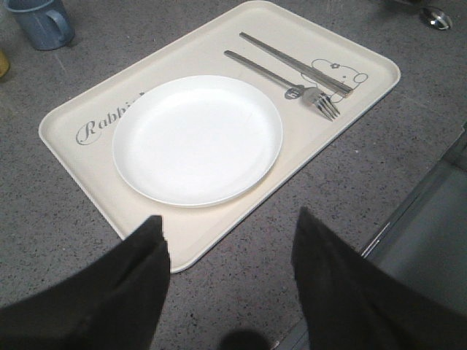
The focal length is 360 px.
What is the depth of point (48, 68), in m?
0.506
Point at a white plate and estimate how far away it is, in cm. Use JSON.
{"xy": [198, 140], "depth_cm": 40.1}
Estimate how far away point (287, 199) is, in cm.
35.0
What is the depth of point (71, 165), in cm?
39.3
